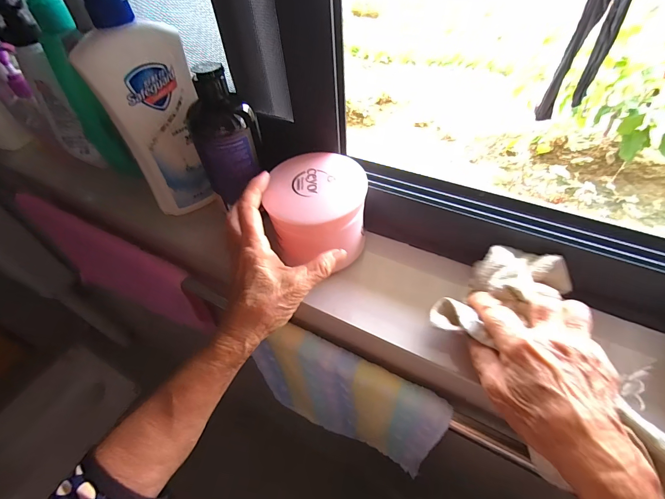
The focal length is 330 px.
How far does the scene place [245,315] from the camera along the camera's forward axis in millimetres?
265

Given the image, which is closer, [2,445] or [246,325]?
[246,325]

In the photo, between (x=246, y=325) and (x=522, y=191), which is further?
(x=522, y=191)

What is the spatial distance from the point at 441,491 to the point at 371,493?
0.652 feet

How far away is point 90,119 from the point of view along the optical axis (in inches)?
16.62

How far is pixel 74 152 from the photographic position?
0.476 meters

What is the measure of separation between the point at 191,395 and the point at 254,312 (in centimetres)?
7.9

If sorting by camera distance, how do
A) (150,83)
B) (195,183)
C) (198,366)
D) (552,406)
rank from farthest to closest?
(195,183), (150,83), (198,366), (552,406)

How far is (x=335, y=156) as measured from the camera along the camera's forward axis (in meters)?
0.339

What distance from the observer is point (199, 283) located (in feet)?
1.365

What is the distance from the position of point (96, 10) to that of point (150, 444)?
364 millimetres

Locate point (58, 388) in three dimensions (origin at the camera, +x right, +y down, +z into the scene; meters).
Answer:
(-1.221, 0.618, 1.447)

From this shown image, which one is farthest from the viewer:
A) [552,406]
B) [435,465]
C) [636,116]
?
[636,116]

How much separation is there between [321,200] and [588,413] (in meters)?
0.243

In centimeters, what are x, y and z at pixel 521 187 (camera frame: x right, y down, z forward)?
(134.9, -44.4, 236.8)

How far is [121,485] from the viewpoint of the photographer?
0.785 feet

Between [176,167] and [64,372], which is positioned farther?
[64,372]

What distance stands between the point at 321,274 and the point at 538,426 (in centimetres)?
18.5

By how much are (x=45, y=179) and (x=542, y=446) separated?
74.0 centimetres

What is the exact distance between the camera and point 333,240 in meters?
0.313

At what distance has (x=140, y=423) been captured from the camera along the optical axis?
0.251 meters

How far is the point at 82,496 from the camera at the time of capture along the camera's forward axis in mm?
230

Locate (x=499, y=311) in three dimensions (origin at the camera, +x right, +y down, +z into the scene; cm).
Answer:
(13.0, 4.8, 25.6)
